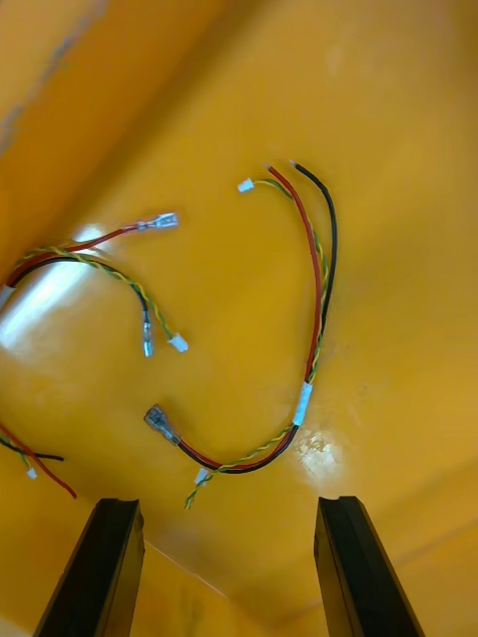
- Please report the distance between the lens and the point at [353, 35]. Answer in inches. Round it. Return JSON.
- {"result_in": 5}
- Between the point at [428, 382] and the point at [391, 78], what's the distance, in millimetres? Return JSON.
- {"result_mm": 131}
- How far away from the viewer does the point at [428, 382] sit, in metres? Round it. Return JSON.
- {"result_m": 0.19}
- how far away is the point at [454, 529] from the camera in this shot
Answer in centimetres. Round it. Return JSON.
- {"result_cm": 22}
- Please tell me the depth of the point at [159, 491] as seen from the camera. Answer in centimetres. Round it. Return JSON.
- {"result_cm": 22}
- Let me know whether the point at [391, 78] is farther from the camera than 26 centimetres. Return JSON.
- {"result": false}
